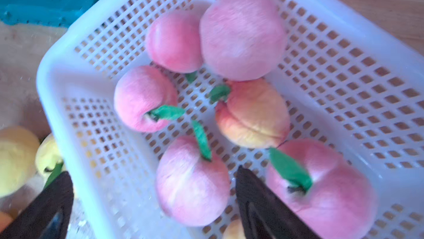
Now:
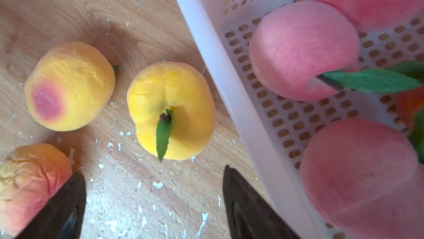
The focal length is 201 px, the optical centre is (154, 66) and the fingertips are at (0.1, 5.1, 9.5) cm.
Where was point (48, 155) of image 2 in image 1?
out of view
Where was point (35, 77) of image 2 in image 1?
out of view
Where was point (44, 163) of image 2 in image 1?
out of view
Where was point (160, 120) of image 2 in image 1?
[52, 170]
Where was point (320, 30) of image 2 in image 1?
[131, 89]
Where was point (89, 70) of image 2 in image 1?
[9, 146]
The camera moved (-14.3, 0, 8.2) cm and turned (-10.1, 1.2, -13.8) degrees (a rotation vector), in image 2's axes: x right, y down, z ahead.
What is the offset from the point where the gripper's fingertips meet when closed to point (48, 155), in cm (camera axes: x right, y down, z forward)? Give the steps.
In image 1: out of view, so can't triangulate
Estimated depth: about 18.8 cm
Right of the camera: about -9.9 cm
Down from the camera: about 7.8 cm
From the fingertips = (right, down, depth) - fingertips = (-9.9, 7.8, 18.8) - (0.1, 5.1, 9.5) = (-10.0, 2.7, 9.3) cm
Would the fingertips close on that exact spot? no
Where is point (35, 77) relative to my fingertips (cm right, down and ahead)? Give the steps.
In image 1: out of view, so can't triangulate
Estimated depth: about 17.2 cm
Right of the camera = (x - centre x) * depth / focal length = (35 - 154) * 17.2 / 201 = -10.2 cm
Down from the camera = (y - centre y) * depth / focal length = (77 - 66) * 17.2 / 201 = 0.9 cm
From the fingertips = (right, down, depth) - fingertips = (-10.2, 0.9, 17.2) - (0.1, 5.1, 9.5) = (-10.3, -4.2, 7.7) cm
Would the fingertips close on that exact spot? no
